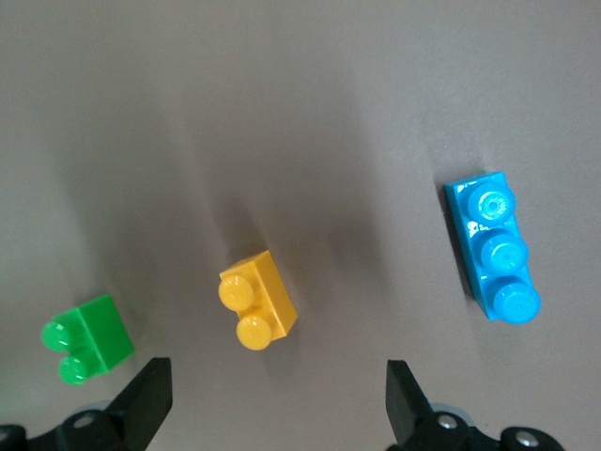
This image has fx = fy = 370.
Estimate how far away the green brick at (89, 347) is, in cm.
32.4
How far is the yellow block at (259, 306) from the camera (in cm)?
27.5
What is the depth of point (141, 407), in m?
0.123
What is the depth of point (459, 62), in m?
0.245
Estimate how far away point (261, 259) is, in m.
0.282
